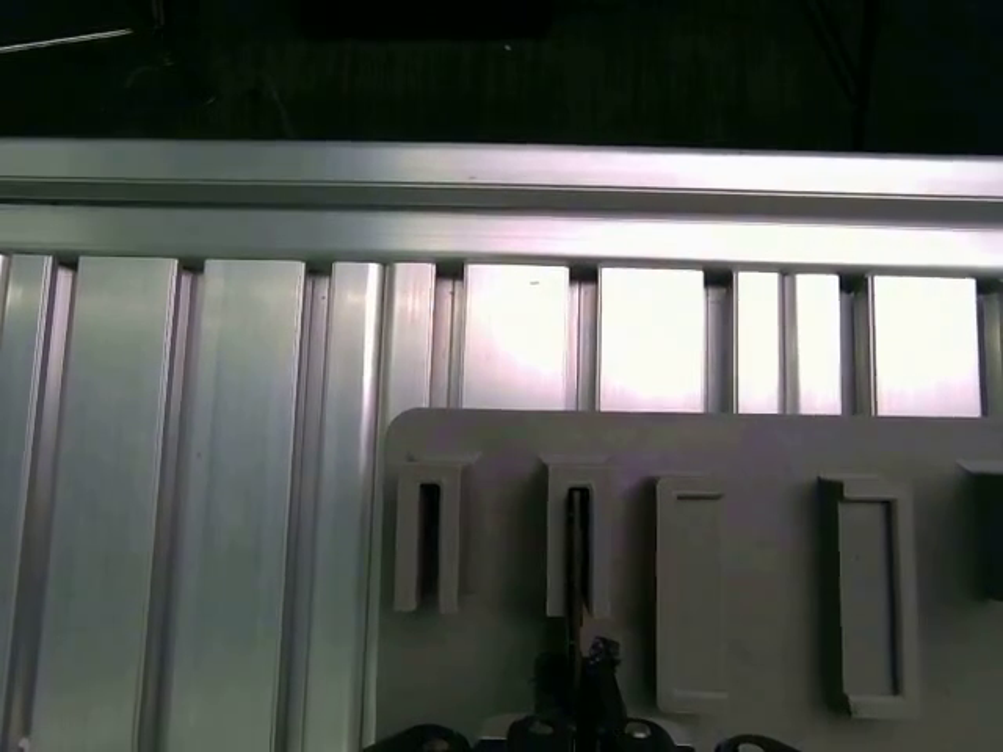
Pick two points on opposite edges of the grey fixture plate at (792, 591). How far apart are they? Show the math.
True size: about 16.2 cm
Opposite edges: (382, 576), (990, 586)
Apparent size = sqrt((990 - 382)^2 + (586 - 576)^2) = 608 px
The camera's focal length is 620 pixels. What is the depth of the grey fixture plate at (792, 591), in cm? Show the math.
Depth = focal length * true size / apparent size = 620 * 16.2 / 608 = 16.5 cm
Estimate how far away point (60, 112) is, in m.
0.948
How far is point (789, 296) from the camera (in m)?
0.182
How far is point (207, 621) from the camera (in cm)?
17.2
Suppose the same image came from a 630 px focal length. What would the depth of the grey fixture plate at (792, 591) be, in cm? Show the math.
Depth = focal length * true size / apparent size = 630 * 16.2 / 608 = 16.8 cm
